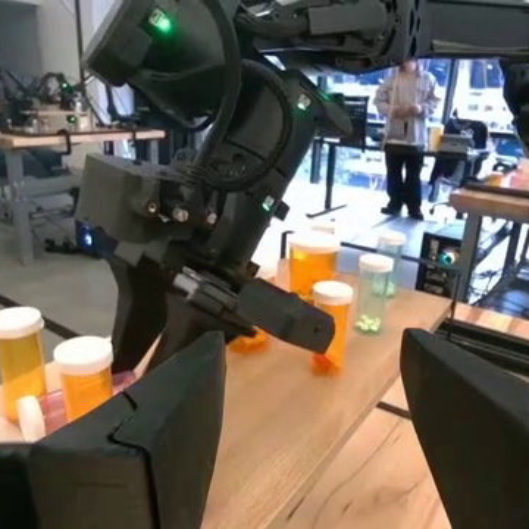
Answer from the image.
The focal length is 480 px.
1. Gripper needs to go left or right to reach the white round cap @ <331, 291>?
right
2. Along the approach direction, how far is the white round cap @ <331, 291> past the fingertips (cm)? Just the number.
19.5
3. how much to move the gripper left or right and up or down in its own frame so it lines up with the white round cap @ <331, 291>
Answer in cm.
right 3.0, down 6.6
